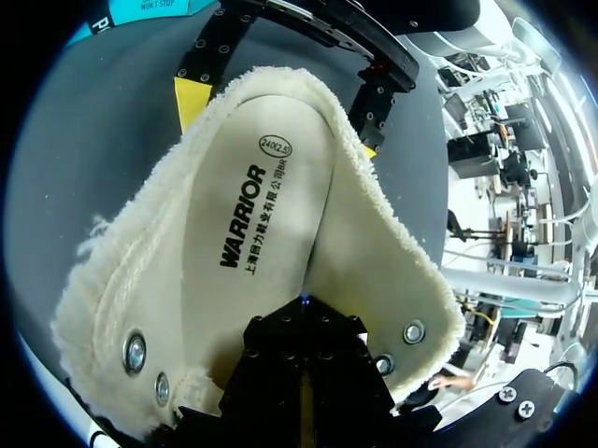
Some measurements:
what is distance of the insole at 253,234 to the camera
8.8 cm.
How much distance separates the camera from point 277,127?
9.0 cm.
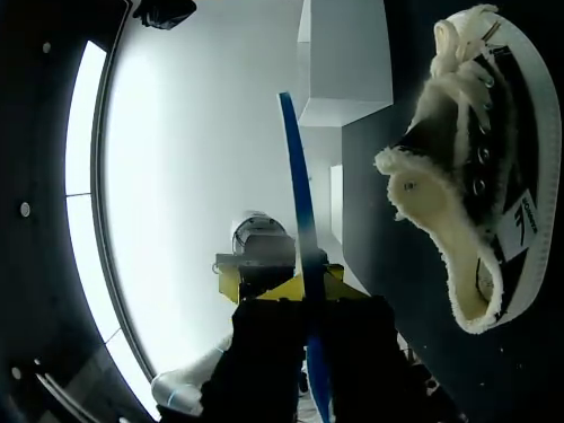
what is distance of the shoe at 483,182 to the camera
8.5 cm.
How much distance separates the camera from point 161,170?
149.6 cm.
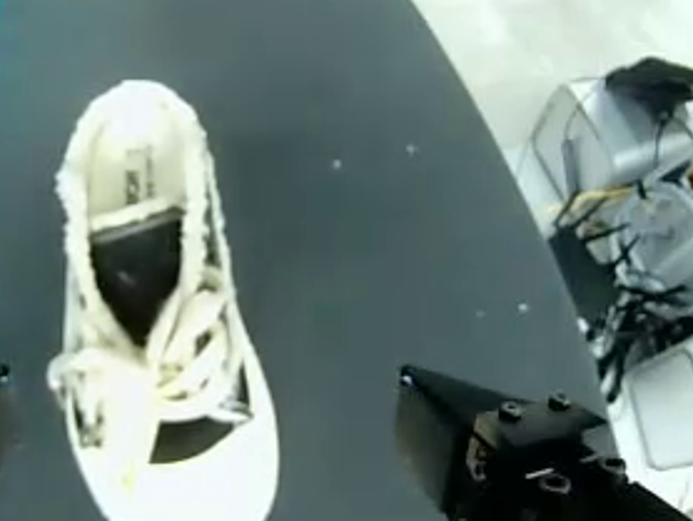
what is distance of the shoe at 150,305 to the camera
20.4 cm.
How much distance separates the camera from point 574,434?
7.8 cm.
